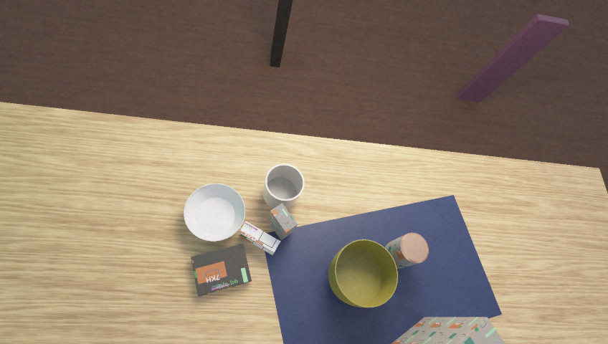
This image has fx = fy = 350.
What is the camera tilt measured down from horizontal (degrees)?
65
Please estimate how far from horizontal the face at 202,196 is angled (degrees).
52
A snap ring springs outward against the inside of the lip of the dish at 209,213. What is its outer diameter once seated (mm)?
144
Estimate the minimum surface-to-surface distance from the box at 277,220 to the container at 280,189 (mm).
7
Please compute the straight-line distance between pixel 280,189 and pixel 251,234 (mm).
159
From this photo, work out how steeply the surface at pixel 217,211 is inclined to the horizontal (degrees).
0
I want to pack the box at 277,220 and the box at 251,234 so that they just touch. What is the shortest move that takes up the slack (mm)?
12
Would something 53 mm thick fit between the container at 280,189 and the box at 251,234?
yes
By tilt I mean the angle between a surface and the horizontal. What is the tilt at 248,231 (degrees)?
0
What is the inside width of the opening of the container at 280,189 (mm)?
91
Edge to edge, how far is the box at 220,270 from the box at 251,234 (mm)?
15
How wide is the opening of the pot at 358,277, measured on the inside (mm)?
151
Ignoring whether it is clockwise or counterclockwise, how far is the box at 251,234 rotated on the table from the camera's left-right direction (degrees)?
28
